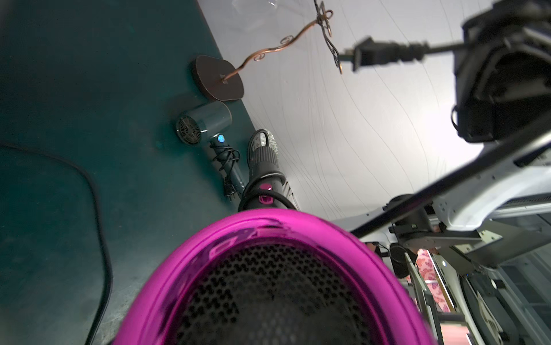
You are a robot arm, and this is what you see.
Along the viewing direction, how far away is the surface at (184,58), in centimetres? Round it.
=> ~48 cm
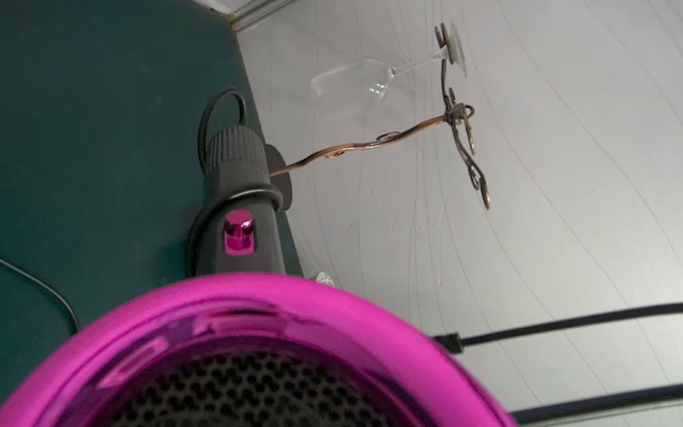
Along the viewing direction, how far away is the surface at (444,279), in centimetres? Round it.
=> ~81 cm
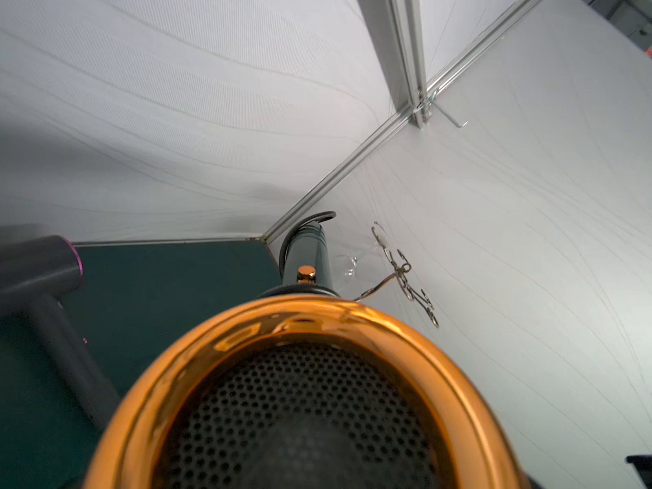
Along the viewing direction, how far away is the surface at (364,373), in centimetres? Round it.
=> ~7 cm
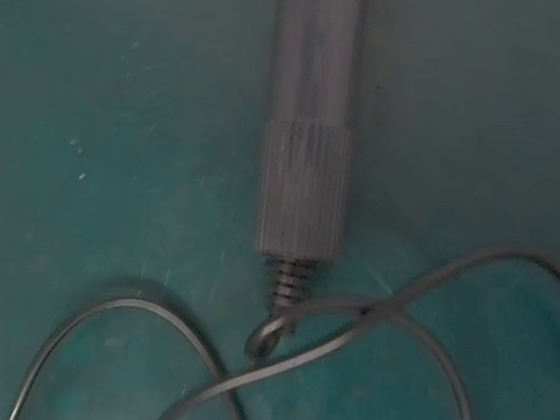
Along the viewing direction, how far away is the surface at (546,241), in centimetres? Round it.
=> ~22 cm
